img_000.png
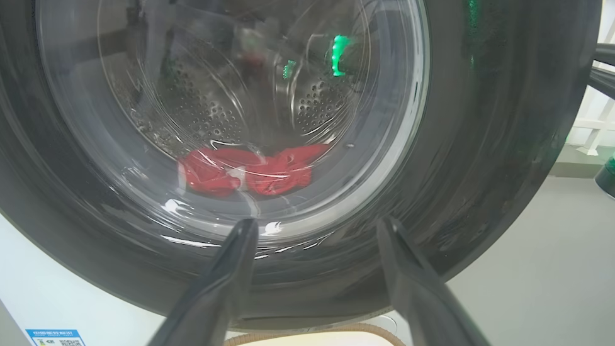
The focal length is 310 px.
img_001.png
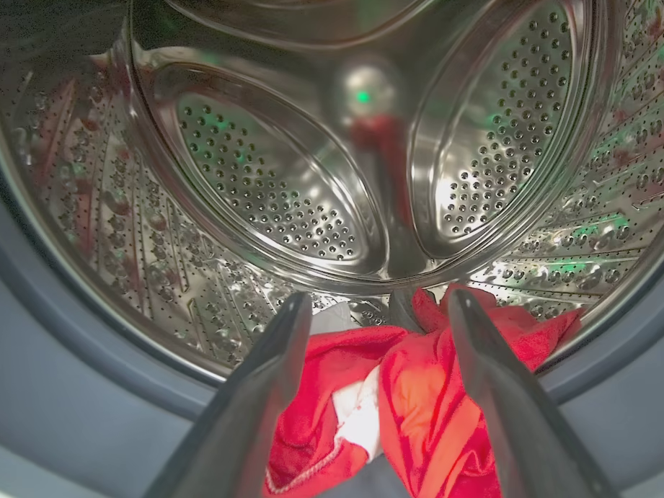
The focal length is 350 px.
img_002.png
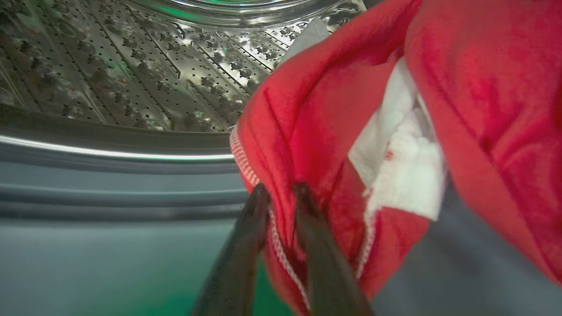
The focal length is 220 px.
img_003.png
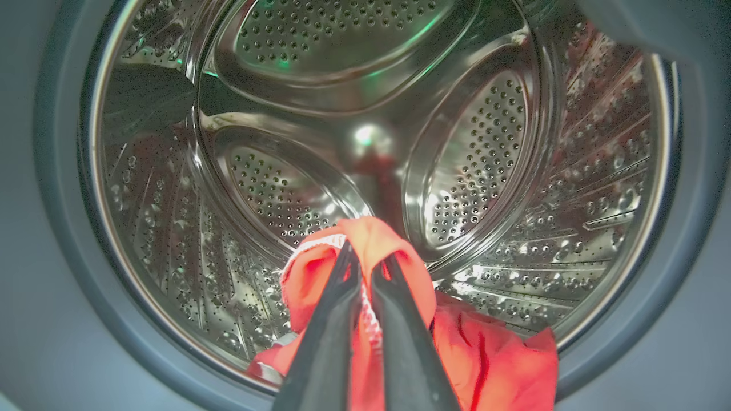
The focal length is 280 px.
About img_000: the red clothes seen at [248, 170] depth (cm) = 38.0
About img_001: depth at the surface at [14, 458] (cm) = 14.1
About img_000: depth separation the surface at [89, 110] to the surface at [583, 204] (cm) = 85.1
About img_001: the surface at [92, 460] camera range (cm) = 15.9
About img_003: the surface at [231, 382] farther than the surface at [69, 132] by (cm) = 6.8
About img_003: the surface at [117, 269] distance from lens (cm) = 17.6
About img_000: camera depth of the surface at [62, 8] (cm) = 25.5
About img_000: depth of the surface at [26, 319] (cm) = 38.2
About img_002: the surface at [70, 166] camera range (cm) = 10.5
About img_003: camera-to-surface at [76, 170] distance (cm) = 14.7
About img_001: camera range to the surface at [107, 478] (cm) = 15.7
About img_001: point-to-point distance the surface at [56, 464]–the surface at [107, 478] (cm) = 2.1
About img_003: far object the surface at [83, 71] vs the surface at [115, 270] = surface at [115, 270]
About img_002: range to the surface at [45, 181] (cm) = 9.9
